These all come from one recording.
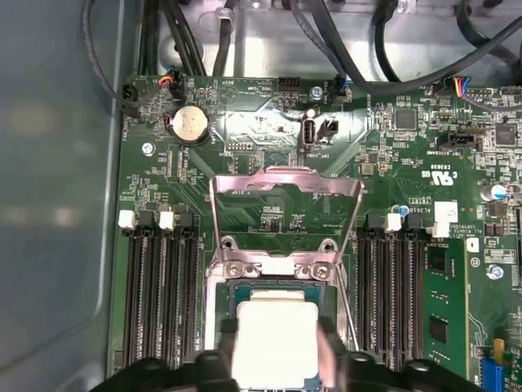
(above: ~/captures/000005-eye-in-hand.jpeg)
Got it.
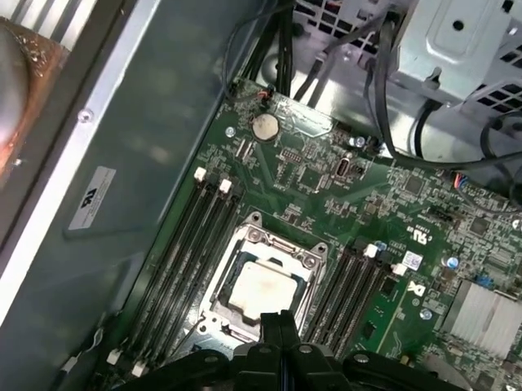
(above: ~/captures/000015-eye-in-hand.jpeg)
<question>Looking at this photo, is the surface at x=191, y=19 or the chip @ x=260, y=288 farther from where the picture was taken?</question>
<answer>The chip @ x=260, y=288 is further away.</answer>
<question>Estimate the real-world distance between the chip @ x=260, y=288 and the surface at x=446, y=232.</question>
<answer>I get 14.9cm.</answer>
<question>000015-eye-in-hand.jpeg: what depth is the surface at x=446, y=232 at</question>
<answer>24.7cm or so.</answer>
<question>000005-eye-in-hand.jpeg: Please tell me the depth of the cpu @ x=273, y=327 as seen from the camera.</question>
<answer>16.5cm.</answer>
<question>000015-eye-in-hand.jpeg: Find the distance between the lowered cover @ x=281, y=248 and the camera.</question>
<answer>The camera is 24.4cm from the lowered cover @ x=281, y=248.</answer>
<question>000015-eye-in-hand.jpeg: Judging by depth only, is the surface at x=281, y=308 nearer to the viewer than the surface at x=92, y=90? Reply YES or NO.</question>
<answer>NO</answer>
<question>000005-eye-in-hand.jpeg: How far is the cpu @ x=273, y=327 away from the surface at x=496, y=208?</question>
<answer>The distance is about 14.0cm.</answer>
